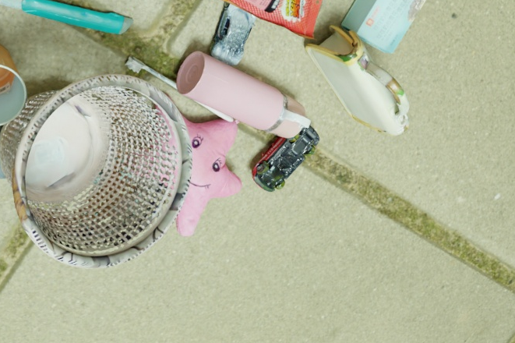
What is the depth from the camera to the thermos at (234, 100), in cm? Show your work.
Edges: (180, 65), (304, 128)
Physical span across the line of sight ≈ 19.7 cm
Span in the image = √((304 - 180)² + (128 - 65)²) = 139 px
Focal length ≈ 710 px
Depth = focal length · physical span / span in the image = 710 · 19.7 / 139 = 100.6 cm
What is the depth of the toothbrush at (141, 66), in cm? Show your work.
Edges: (126, 59), (229, 121)
Physical span across the line of sight ≈ 16.9 cm
Span in the image = √((229 - 126)² + (121 - 59)²) = 120 px
Depth = focal length · physical span / span in the image = 710 · 16.9 / 120 = 100.0 cm
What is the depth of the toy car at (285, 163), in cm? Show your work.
Edges: (311, 125), (258, 186)
Physical span across the line of sight ≈ 12.2 cm
Span in the image = √((311 - 258)² + (186 - 125)²) = 81 px
Depth = focal length · physical span / span in the image = 710 · 12.2 / 81 = 106.9 cm
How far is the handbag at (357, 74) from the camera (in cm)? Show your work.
Edges: (330, 26), (406, 128)
Physical span across the line of sight ≈ 18.0 cm
Span in the image = √((406 - 330)² + (128 - 26)²) = 127 px
Depth = focal length · physical span / span in the image = 710 · 18.0 / 127 = 100.6 cm
